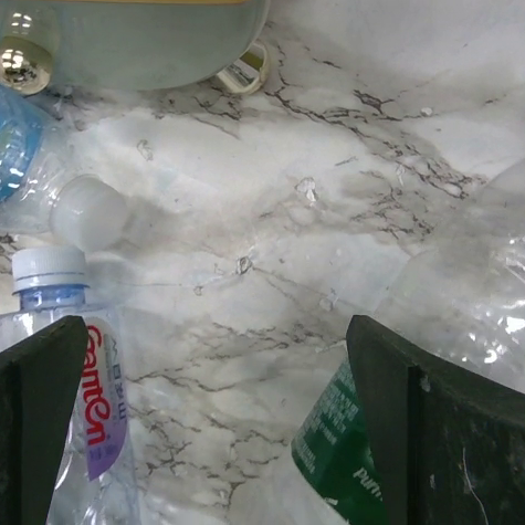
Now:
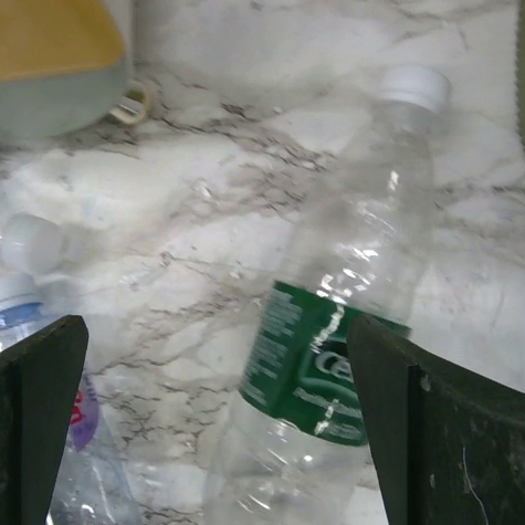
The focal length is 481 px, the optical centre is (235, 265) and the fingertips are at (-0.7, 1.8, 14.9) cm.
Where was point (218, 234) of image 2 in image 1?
[315, 251]
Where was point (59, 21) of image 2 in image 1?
out of view
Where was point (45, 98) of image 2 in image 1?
[145, 37]
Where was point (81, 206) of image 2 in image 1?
[157, 180]
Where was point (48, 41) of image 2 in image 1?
out of view
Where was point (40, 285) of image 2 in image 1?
[91, 262]
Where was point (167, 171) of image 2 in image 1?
[268, 161]
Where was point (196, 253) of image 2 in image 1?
[282, 268]
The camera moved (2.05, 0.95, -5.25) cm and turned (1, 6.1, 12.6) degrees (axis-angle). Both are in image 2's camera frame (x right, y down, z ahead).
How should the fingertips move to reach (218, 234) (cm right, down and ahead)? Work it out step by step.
Same point in image 1: (315, 251)
Lens distortion: small
With the camera's turn undone = (315, 251) rotated by (-1, -6.1, -12.6) degrees = (259, 248)
Shift in x = 259 - 218 = 41 px
Pixels from centre = 259 - 235 = 24 px
Depth = (focal length * move right - pixels from centre * move ahead) / shift = (481 * 2.05 - 24 * (-5.25)) / 41 = (986.05 - (-126)) / 41 = 1112.05 / 41 = 27.1 cm
Right of the camera = (x - centre x) * depth / focal length = (218 - 235) * 27.1 / 481 = -1.0 cm
Down from the camera = (y - centre y) * depth / focal length = (234 - 265) * 27.1 / 481 = -1.7 cm
Offset = (right, down, depth) - fingertips = (-1.0, -1.7, 27.1) - (-0.7, 1.8, 14.9) = (-0.3, -3.5, 12.2) cm
Is that point where the fingertips would close? no
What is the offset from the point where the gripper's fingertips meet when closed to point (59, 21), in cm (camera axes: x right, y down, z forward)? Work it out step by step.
Same point in image 1: out of view, so can't triangulate
Depth by eye: about 15.5 cm
Right of the camera: about -5.8 cm
Down from the camera: about -8.0 cm
Offset = (right, down, depth) - fingertips = (-5.8, -8.0, 15.5) - (-0.7, 1.8, 14.9) = (-5.1, -9.8, 0.6) cm
Is that point where the fingertips would close? no
